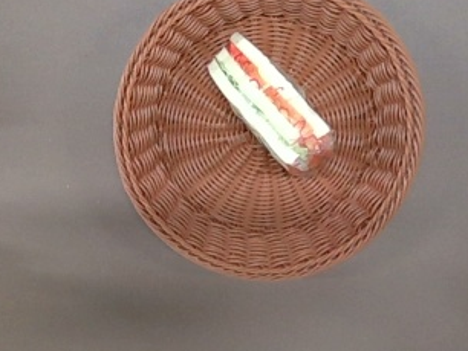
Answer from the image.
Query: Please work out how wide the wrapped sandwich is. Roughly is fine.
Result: 5cm or so.
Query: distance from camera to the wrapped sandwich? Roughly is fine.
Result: Its depth is about 52cm.
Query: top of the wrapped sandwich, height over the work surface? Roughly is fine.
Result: It reaches 13cm.
